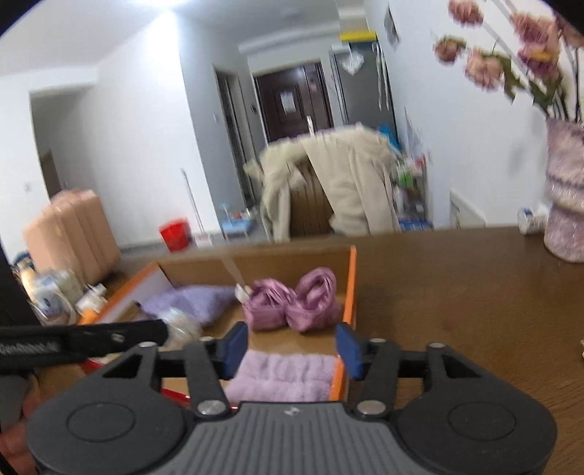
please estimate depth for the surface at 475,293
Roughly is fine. 303mm.
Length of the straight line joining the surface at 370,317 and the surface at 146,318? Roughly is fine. 324mm.
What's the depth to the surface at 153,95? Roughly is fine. 2215mm.
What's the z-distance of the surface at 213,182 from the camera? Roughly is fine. 2801mm.
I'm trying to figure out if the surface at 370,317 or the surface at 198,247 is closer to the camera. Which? The surface at 370,317.
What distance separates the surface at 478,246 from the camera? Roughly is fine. 400mm.
